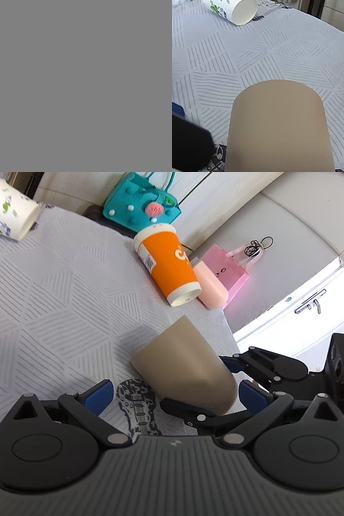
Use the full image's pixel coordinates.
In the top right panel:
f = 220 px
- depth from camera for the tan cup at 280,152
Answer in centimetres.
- 10.4 centimetres.
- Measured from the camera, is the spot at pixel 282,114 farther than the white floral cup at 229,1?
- Nope.
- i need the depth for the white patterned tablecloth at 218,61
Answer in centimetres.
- 28.2 centimetres.
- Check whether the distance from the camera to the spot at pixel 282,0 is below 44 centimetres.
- Nope.
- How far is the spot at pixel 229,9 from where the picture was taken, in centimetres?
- 32.8 centimetres.
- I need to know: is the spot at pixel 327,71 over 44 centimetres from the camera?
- Nope.
